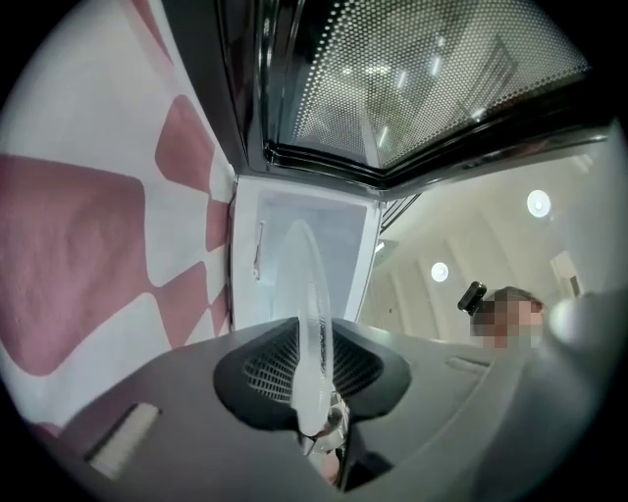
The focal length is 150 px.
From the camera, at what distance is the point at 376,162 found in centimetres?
15.0

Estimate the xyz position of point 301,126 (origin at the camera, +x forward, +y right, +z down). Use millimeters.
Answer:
(109, -7, -109)

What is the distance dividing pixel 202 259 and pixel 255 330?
9.6 centimetres

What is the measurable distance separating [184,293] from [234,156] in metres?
0.141

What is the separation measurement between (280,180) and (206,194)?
103 millimetres

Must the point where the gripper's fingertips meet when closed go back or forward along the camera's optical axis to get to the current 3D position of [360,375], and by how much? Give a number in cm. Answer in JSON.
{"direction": "back", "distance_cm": 4.3}

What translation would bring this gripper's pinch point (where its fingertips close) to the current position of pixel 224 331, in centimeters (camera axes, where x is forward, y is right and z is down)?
(9.0, -14.6, 8.0)

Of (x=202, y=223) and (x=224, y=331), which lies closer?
(x=202, y=223)

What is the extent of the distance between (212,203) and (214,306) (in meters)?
0.128

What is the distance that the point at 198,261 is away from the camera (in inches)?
4.83

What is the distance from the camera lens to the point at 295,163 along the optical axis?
15.3 centimetres

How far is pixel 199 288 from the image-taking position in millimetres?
126

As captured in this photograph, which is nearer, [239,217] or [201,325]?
[201,325]

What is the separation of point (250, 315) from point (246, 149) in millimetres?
246

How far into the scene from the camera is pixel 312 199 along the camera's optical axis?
223 mm

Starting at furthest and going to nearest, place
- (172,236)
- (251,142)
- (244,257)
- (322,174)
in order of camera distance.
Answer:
1. (244,257)
2. (322,174)
3. (251,142)
4. (172,236)

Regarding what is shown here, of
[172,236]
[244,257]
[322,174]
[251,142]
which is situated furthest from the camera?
[244,257]

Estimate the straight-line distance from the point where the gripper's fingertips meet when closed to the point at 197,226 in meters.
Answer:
0.132

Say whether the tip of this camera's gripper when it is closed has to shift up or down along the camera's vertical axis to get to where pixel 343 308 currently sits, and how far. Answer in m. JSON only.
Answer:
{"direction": "down", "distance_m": 0.067}

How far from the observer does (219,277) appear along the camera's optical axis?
0.182 meters

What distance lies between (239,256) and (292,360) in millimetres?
170

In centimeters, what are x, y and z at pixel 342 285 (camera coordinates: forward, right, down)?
(28.4, 6.5, 7.3)

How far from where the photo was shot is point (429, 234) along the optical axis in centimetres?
278.0

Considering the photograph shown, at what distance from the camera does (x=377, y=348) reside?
6.3 centimetres

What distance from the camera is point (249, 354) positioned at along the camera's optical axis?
6.2 centimetres

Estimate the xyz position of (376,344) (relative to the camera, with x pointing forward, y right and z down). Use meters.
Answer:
(0.066, 0.035, 0.051)
